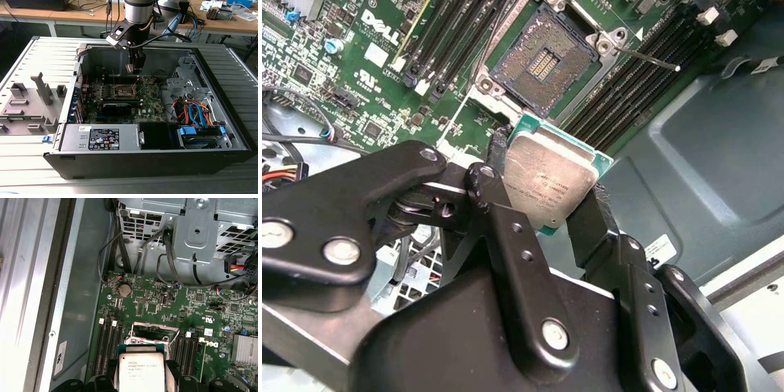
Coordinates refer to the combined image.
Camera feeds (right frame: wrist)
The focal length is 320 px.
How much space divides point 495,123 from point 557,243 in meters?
0.109

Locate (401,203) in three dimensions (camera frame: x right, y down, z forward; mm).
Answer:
(-38, 3, 103)

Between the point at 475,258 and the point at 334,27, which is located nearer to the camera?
the point at 475,258

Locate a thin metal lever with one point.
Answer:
[649,60]

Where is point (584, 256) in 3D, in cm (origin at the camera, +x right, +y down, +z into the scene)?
(2.5, 2.4, 12.7)

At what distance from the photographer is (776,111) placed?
168 mm

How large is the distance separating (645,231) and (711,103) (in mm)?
99

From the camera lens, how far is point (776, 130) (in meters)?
0.162

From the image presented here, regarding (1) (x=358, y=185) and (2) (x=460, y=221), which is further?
(2) (x=460, y=221)

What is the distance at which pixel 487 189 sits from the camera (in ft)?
0.347

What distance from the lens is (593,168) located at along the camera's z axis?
0.463 feet

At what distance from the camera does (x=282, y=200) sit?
6.6cm

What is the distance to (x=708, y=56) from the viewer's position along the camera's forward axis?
0.222 m

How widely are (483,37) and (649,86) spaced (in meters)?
0.122

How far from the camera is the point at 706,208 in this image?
0.166 meters

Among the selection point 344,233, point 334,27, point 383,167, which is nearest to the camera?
point 344,233

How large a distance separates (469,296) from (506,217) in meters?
0.027

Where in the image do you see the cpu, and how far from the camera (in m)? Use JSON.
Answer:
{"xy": [549, 175], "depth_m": 0.143}

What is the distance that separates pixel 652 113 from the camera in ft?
0.802
